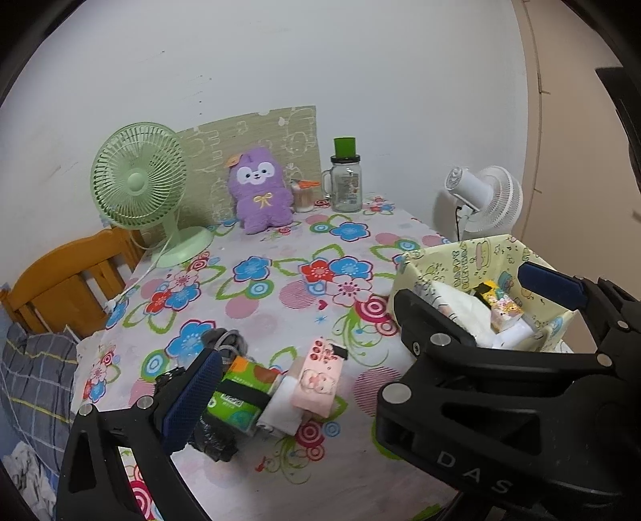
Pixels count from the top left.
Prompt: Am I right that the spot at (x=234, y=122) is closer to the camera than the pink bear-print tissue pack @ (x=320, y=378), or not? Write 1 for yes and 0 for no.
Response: 0

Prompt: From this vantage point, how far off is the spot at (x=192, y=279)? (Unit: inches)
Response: 16.9

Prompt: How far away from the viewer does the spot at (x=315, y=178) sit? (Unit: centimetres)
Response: 67.3

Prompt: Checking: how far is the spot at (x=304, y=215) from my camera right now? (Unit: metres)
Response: 0.617

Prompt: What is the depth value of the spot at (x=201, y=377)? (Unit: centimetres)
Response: 8.6

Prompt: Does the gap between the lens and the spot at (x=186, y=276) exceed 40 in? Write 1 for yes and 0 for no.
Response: 0

